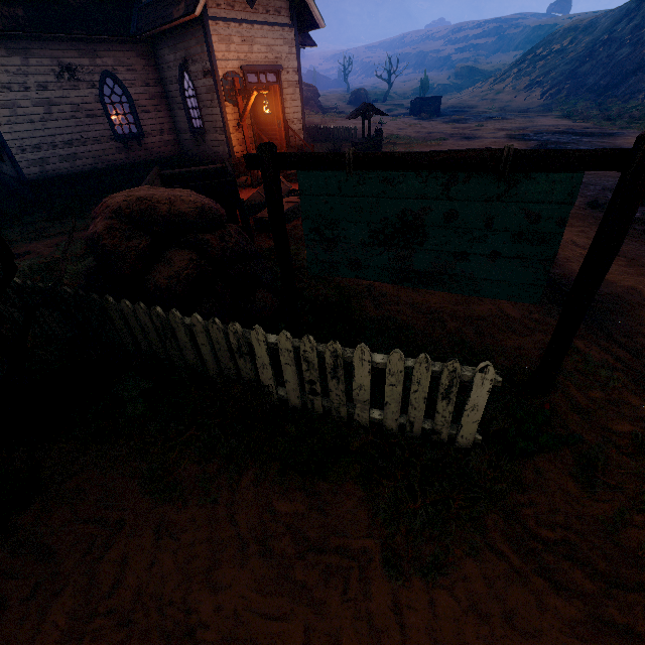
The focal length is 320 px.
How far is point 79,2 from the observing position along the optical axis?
11078 millimetres

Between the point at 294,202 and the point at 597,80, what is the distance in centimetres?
4074

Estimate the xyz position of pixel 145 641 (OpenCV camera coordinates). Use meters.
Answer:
(-1.12, 2.02, 2.04)

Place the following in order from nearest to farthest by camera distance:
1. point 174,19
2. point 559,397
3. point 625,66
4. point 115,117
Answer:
point 559,397 < point 174,19 < point 115,117 < point 625,66

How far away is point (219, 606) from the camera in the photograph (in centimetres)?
215

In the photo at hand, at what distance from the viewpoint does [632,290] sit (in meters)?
4.83

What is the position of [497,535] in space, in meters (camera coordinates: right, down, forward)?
(1.28, 1.56, 2.36)

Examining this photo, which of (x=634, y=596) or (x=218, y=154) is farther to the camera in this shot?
(x=218, y=154)

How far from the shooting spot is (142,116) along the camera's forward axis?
43.2 ft

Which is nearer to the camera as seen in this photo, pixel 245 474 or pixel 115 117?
pixel 245 474

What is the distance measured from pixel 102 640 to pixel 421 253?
3.76m

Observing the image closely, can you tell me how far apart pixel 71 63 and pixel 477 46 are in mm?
88557

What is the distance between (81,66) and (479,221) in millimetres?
15371

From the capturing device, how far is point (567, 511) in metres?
2.47

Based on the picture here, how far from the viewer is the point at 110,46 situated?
38.5 ft

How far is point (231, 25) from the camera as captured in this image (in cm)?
1078

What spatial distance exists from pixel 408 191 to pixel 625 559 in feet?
10.4

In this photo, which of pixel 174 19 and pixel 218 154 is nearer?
pixel 174 19

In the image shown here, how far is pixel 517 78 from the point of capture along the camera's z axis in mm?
39750

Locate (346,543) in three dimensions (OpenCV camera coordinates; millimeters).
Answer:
(176, 1645, 2398)

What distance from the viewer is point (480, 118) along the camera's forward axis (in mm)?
28797

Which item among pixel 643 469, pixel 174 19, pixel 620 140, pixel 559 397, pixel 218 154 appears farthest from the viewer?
pixel 620 140

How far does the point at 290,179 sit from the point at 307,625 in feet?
43.0
